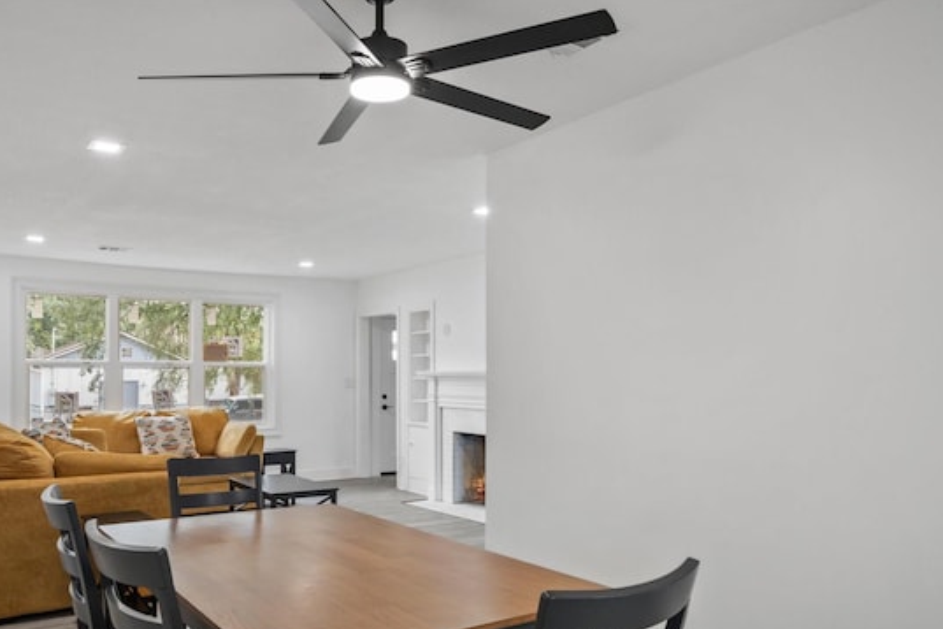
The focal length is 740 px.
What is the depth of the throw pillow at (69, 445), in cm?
458.6
